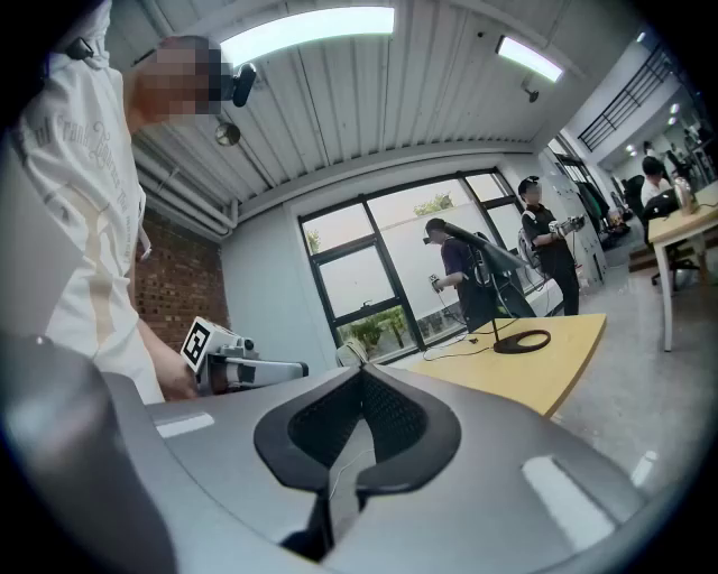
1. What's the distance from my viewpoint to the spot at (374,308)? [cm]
204.3 cm
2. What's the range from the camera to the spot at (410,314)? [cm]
197.4 cm
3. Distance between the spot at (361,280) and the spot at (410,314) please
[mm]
721 mm
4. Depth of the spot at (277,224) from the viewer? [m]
1.970 m
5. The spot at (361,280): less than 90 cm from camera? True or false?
false
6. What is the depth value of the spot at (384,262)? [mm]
2121 mm
